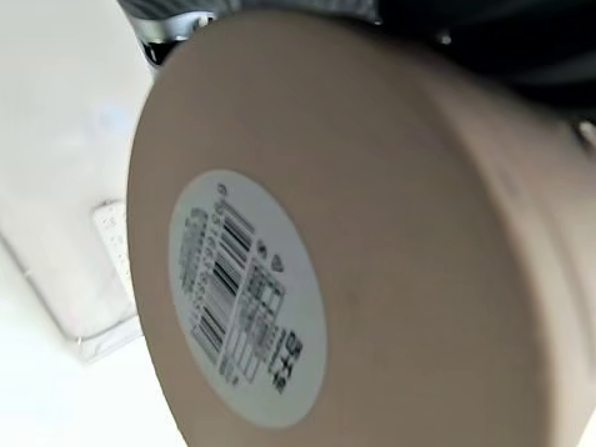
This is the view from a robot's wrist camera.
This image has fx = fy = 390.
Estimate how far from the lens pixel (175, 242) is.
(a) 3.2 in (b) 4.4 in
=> a
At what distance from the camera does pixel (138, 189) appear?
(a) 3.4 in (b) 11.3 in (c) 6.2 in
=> a
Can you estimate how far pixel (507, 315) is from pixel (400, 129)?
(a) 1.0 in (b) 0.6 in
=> a
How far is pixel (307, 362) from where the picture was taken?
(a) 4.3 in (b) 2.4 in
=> b
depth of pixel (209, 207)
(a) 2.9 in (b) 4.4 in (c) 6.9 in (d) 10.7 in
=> a
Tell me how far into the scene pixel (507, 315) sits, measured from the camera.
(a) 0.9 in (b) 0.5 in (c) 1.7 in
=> c
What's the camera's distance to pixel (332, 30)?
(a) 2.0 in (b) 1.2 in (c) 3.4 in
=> a
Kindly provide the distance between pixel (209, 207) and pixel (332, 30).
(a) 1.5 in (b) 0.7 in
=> a
